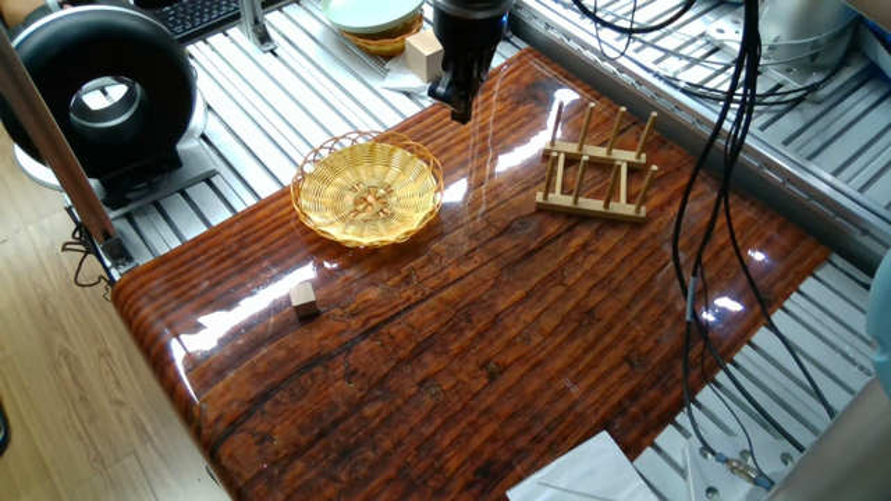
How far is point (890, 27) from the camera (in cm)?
35.8
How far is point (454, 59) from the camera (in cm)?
65.1
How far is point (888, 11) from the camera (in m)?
0.35
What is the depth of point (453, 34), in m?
0.63
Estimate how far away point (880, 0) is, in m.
0.35
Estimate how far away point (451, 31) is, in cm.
62.7
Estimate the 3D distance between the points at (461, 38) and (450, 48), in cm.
1.9
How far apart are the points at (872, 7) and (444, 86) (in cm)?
38.8
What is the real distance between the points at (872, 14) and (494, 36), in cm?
34.2
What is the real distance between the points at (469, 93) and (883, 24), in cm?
42.0
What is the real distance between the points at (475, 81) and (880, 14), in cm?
40.6
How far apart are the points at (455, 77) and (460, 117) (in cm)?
7.9
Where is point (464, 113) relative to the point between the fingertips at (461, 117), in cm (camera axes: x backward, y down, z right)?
1.9, -0.1, 0.3
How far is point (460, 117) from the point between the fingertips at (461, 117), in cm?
2.1
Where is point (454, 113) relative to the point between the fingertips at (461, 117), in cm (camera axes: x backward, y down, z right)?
2.0, -0.1, -0.9
